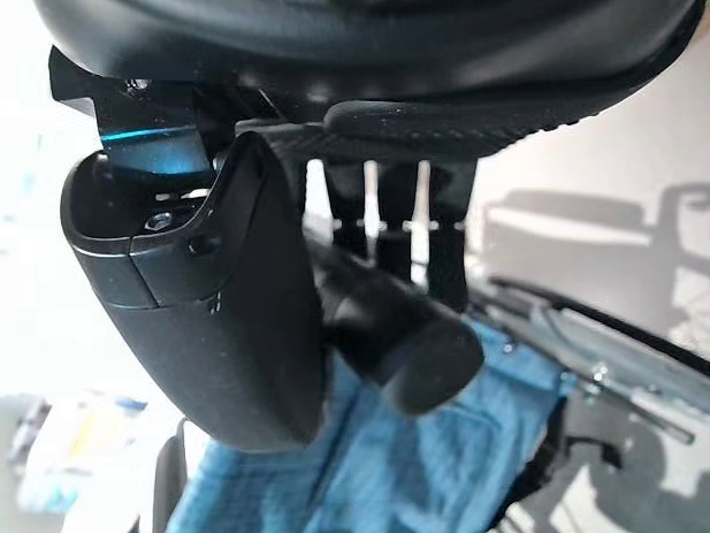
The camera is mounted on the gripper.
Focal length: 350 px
what is distance between the spot at 181,404 and the spot at 122,187
Answer in inches. Leave out the unit.
=> 1.8
Am I right that the spot at 285,381 is closer to the camera than the spot at 439,260, or not? True or false?
=> True.
How far back from the lens is the spot at 565,103, in inches? Leave out the unit.
=> 2.5
How far does the camera sit from the spot at 365,159, in inches? Leave out the unit.
=> 3.8
What's the z-distance of the spot at 122,187 from the camera, in inches? Leave out the unit.
=> 2.4
What's the camera depth reading for the spot at 181,404, in inches? Leave out the unit.
=> 2.9
Report the depth value at the spot at 127,46. Answer in inches. Leave out the unit.
=> 1.8
